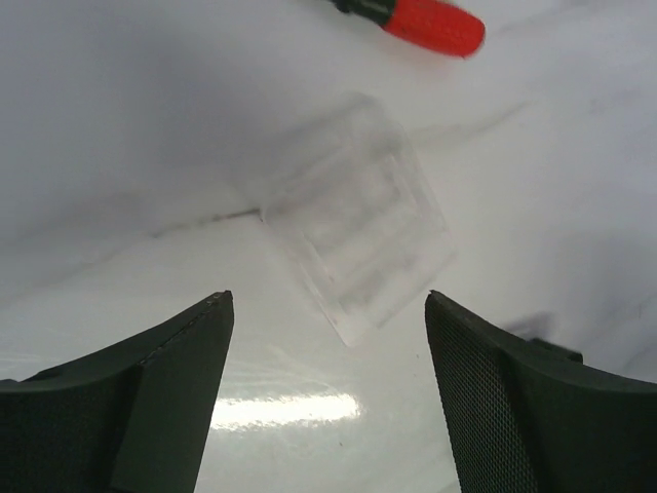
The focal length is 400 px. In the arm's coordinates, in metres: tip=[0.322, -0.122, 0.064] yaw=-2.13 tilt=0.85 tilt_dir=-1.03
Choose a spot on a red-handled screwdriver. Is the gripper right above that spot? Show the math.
Red-handled screwdriver: at (434, 25)
Where the gripper would land: (264, 270)
Offset right in the image ≈ 0.085 m
Offset up in the image ≈ 0.121 m
Image right, in the arm's axes = (cos(yaw), sin(yaw)) = (cos(-2.13), sin(-2.13)) = (-0.531, -0.848)
Image up, in the arm's axes = (-sin(yaw), cos(yaw)) = (0.848, -0.531)
Move = offset right * image right + offset up * image up = 0.085 * (-0.531, -0.848) + 0.121 * (0.848, -0.531) = (0.057, -0.136) m
New position = tip + move = (0.322, -0.122) + (0.057, -0.136) = (0.379, -0.258) m
Length of the move = sqrt(0.057^2 + (-0.136)^2) = 0.147 m
Lined up (within 0.02 m)? 0.147 >= 0.02, so no
